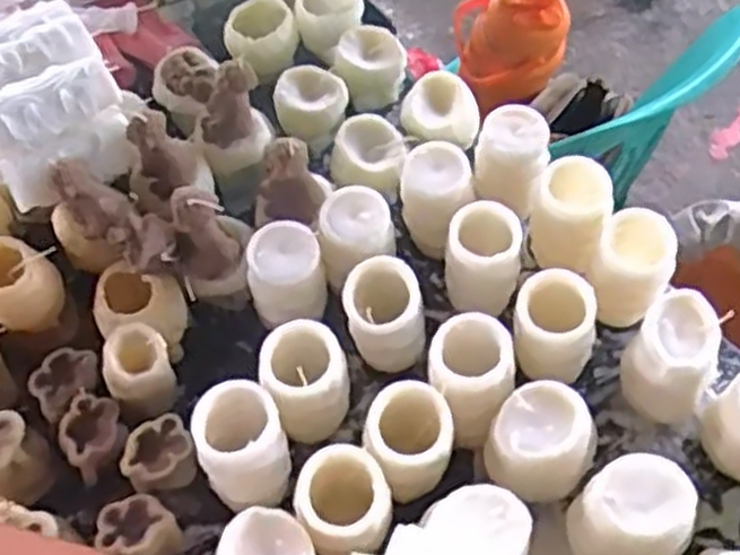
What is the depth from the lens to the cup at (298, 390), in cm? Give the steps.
Opposite edges: (303, 319), (303, 445)
Real size across the line of sight ~ 9.8 cm
Size in the image = 445 - 319 = 126 px
Focal length ~ 870 px
Depth = focal length * real size / size in the image = 870 * 9.8 / 126 = 67.7 cm
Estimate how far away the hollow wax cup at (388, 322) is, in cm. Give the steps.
Opposite edges: (383, 256), (383, 373)
Real size across the line of sight ~ 9.5 cm
Size in the image = 373 - 256 = 117 px
Depth = focal length * real size / size in the image = 870 * 9.5 / 117 = 70.6 cm
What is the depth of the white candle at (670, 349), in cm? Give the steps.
Opposite edges: (702, 295), (639, 414)
Real size across the line of sight ~ 10.7 cm
Size in the image = sqrt((702 - 639)**2 + (414 - 295)**2) = 135 px
Depth = focal length * real size / size in the image = 870 * 10.7 / 135 = 69.0 cm
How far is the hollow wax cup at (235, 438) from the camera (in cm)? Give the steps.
Opposite edges: (238, 380), (238, 512)
Real size across the line of sight ~ 9.6 cm
Size in the image = 512 - 380 = 132 px
Depth = focal length * real size / size in the image = 870 * 9.6 / 132 = 63.3 cm
